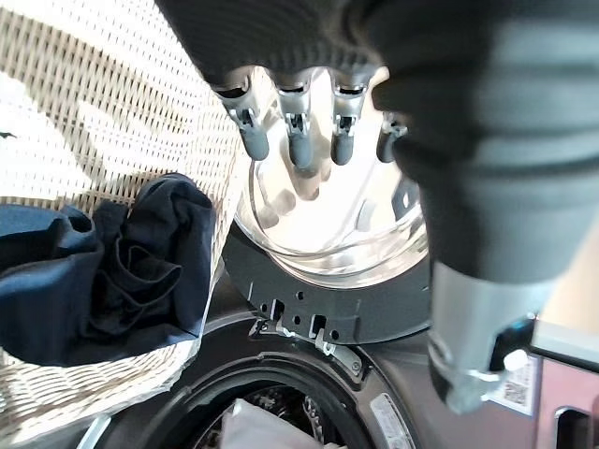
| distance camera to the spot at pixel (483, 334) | 7 cm |
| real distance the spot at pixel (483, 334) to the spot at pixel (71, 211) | 25 cm |
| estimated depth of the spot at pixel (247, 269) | 41 cm |
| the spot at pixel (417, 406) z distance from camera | 30 cm |
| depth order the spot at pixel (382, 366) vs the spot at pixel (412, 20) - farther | The spot at pixel (382, 366) |
